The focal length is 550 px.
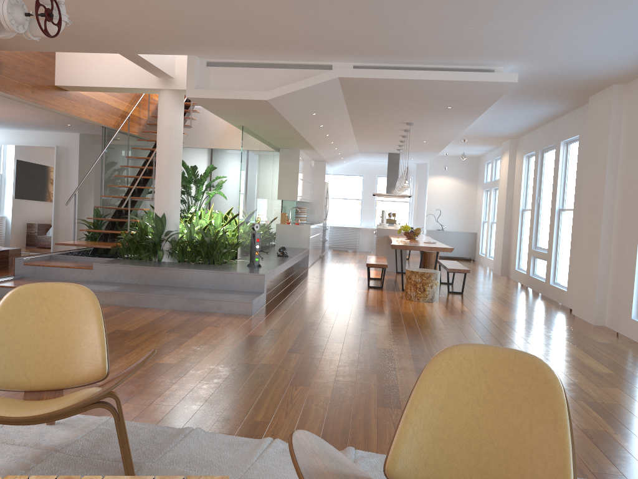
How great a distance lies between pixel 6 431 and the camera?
8.84ft

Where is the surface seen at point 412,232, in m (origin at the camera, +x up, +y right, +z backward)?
(0.11, 1.62, -9.61)

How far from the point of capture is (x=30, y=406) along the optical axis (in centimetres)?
214

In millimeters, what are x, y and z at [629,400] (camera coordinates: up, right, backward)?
(-1072, 2074, -3690)

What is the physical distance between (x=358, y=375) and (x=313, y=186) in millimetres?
9482

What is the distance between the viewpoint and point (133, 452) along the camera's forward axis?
8.35ft

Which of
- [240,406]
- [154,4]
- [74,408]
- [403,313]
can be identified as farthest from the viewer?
[403,313]

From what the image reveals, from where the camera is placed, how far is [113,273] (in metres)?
6.59

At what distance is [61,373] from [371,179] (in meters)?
13.5

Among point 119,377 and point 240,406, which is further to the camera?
point 240,406

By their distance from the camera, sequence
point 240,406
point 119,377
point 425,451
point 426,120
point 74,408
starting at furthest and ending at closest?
point 426,120
point 240,406
point 119,377
point 74,408
point 425,451

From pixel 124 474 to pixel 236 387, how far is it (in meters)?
1.25

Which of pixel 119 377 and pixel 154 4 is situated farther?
pixel 154 4

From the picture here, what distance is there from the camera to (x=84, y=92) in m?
7.91

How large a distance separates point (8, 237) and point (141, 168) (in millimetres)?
3735

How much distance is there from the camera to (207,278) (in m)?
6.48

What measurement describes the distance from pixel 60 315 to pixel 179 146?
4.83m

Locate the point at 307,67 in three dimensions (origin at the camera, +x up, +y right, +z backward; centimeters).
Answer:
(183, -12, -590)

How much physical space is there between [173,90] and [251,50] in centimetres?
192

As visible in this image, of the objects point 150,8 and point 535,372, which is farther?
point 150,8

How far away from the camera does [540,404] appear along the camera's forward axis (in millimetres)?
1705

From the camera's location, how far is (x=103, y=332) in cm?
263

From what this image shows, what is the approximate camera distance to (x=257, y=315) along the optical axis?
5.83m
